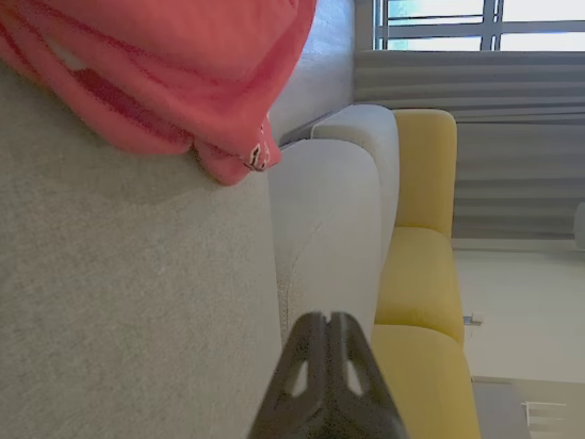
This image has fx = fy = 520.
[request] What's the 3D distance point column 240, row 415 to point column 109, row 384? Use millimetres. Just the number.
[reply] 135
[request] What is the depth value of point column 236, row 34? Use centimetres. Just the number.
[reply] 16
